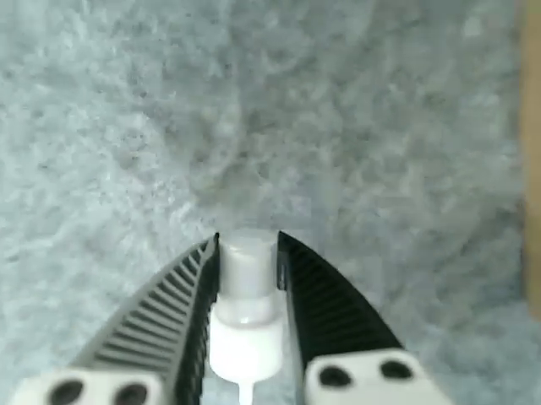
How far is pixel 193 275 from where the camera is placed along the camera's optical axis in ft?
0.36

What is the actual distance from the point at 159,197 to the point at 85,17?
0.189 ft

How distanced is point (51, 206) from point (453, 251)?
144mm

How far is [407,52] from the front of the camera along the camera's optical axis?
0.11 metres

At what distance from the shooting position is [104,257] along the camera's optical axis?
14.2 centimetres

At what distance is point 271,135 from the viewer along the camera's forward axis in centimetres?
12.3

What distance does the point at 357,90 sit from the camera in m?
0.12

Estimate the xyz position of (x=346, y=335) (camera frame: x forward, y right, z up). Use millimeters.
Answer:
(89, 18, -30)

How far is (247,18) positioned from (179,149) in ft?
0.15

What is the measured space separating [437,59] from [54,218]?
137 mm

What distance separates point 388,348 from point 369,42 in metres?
0.08

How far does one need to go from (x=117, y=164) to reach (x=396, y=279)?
0.11m

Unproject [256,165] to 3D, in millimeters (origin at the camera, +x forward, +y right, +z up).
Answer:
(127, -4, 14)

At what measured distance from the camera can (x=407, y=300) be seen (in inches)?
5.77

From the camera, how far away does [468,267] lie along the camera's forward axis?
0.14 m

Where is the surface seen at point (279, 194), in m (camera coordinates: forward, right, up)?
(0.131, 0.003, 0.004)

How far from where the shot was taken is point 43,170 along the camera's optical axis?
129mm

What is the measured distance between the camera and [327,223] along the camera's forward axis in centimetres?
13.4
